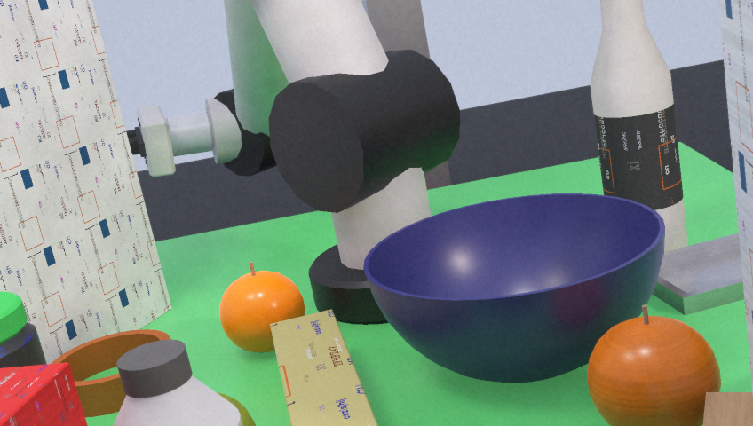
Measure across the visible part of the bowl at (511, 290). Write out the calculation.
Actual size ≈ 16.6 cm
Opposite edges: (381, 309), (659, 269)
Size in pixels = √((659 - 381)² + (309 - 269)²) = 281 px
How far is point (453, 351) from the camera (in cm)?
57.4
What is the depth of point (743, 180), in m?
0.390
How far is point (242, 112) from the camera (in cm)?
107.2
